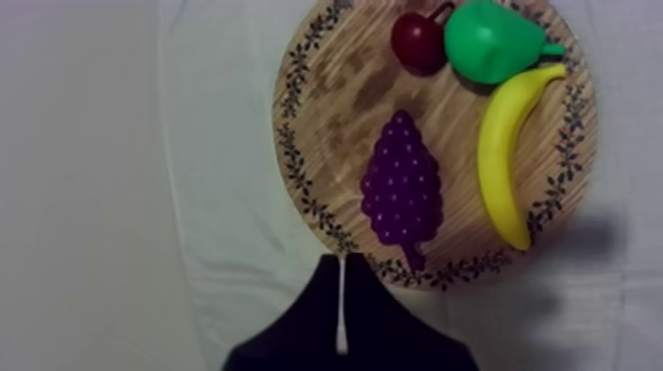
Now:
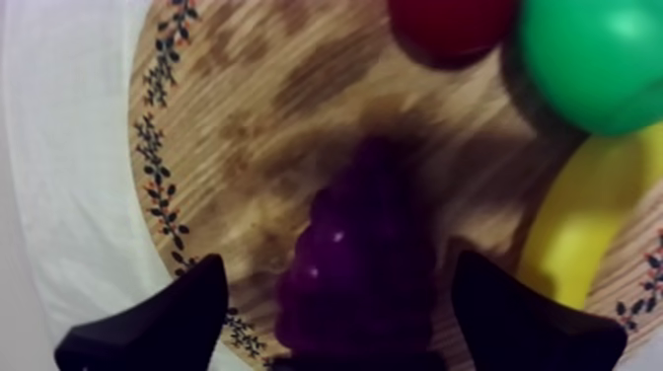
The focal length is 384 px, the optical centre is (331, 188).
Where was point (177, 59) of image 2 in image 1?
[299, 92]
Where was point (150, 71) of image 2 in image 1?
[284, 99]
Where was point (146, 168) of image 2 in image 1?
[285, 152]
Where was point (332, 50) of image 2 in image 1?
[376, 77]
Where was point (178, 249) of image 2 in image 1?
[305, 195]
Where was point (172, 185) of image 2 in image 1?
[301, 159]
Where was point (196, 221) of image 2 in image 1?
[316, 177]
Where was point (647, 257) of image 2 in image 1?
[556, 146]
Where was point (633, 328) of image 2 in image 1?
[567, 192]
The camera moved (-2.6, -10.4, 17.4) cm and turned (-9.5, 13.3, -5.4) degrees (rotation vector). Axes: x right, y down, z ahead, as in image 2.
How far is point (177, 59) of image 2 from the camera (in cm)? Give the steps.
Match in image 1: (299, 92)
Lens distortion: too large to triangulate
Depth ≈ 18.9 cm
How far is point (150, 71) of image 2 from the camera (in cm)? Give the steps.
Match in image 1: (284, 99)
Lens distortion: too large to triangulate
Depth ≈ 19.3 cm
